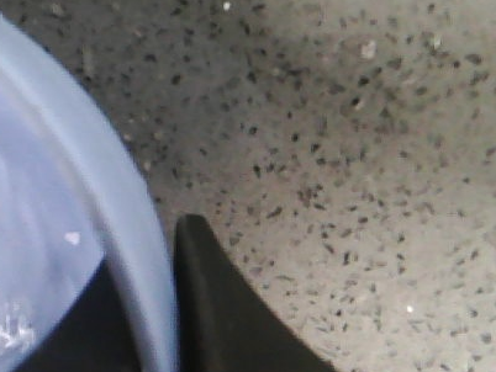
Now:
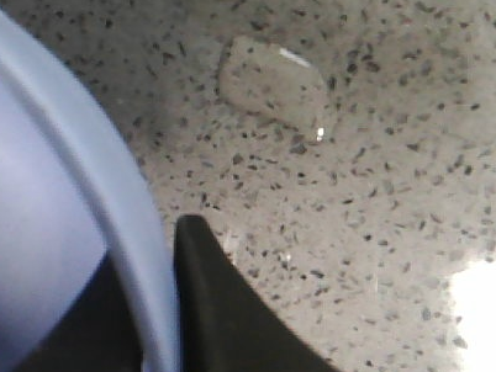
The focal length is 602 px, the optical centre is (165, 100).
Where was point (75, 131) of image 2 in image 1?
moved
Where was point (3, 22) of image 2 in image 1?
moved
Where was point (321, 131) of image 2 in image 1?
out of view
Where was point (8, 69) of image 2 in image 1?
moved
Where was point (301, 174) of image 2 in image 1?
out of view
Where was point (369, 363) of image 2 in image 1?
out of view
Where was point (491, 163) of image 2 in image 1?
out of view
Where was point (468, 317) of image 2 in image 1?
out of view
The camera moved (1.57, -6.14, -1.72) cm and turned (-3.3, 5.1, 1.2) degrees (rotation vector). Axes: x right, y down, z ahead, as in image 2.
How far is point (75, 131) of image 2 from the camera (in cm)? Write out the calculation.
Match in image 1: it moved, so can't triangulate
Depth ≈ 10.5 cm
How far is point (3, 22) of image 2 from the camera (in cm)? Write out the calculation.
Match in image 1: it moved, so can't triangulate
Depth ≈ 11.1 cm
